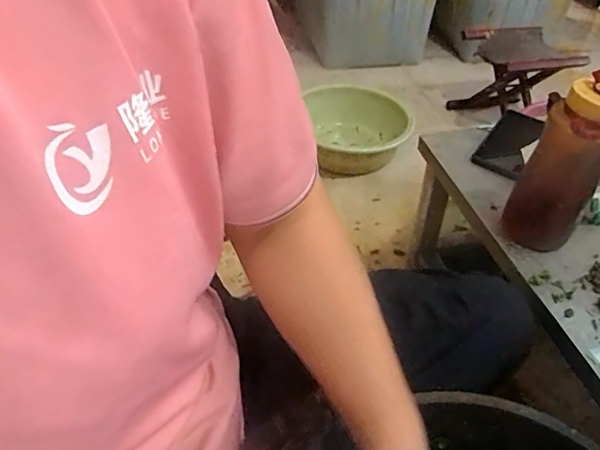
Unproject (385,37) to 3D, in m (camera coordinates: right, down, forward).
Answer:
(0.368, -0.797, 2.004)

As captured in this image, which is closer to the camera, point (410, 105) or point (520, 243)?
point (520, 243)

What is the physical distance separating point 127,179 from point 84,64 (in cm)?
4.6

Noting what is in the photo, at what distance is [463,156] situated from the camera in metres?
0.739

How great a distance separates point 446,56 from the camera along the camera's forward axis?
7.263 ft

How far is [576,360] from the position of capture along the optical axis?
18.22 inches

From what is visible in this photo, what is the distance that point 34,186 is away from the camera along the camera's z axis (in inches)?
7.12

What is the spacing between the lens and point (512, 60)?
1.568 m

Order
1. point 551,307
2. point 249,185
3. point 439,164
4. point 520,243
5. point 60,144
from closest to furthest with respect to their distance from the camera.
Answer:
point 60,144 → point 249,185 → point 551,307 → point 520,243 → point 439,164

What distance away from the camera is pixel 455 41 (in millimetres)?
2179

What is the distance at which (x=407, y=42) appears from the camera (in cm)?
200.7

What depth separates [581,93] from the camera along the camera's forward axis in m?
0.481

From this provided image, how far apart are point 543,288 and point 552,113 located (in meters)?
0.203

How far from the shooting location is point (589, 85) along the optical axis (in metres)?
0.496

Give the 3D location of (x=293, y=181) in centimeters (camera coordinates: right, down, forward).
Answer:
(-0.3, -3.1, 34.1)

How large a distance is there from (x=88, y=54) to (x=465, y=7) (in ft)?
7.404

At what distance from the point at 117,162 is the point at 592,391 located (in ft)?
1.552

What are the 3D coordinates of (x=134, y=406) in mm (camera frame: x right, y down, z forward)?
(-82, 92, 255)

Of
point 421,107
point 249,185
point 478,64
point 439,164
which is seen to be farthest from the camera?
point 478,64

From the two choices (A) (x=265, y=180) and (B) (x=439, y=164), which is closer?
(A) (x=265, y=180)

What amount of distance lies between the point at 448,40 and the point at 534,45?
0.652m

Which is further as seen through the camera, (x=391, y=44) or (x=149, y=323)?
(x=391, y=44)

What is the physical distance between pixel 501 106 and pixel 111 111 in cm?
174.1
